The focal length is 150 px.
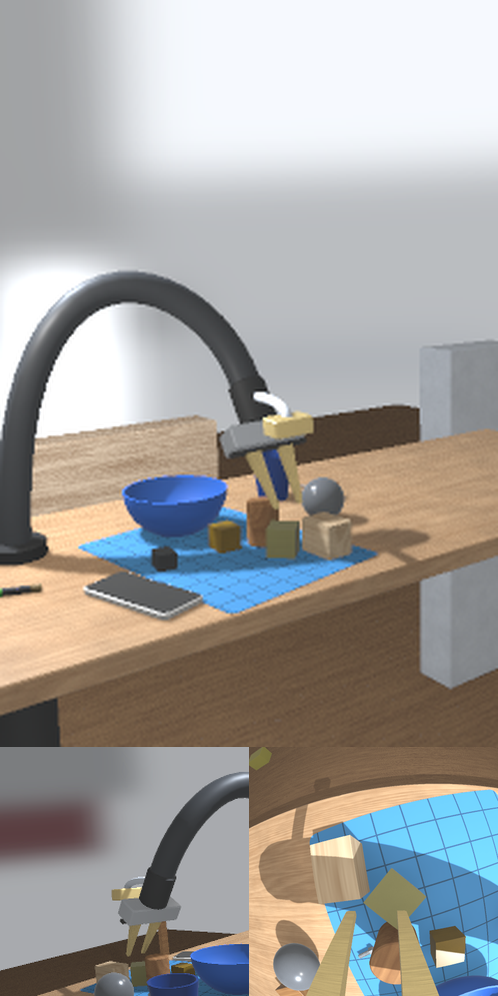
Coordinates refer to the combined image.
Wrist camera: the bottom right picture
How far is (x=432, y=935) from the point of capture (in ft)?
0.489

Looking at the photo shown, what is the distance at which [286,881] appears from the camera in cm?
19.3

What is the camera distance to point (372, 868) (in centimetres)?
17.3

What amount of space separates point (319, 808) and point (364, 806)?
63mm

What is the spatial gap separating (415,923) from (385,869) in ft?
0.239

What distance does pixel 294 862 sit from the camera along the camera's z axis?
19.1 cm

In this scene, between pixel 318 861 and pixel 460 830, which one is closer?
pixel 318 861

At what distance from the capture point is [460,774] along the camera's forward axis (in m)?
0.951

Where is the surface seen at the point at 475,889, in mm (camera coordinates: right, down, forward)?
(124, 23, 153)

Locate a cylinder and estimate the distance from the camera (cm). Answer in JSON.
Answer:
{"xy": [387, 955], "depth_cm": 10.9}

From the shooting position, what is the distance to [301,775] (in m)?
1.178

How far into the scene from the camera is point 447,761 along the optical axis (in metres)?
0.963

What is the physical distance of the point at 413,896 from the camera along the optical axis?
12.7 centimetres

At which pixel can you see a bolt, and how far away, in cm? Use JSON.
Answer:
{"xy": [366, 952], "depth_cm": 16.9}

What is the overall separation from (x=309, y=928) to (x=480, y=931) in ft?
0.757

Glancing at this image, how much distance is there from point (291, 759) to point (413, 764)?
133.2 centimetres

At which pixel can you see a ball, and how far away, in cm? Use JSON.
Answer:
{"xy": [295, 966], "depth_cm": 13.5}

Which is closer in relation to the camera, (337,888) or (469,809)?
(337,888)

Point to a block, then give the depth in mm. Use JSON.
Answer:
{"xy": [394, 897], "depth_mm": 129}

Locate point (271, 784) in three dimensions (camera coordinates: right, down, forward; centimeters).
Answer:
(-118.7, -95.6, 124.8)
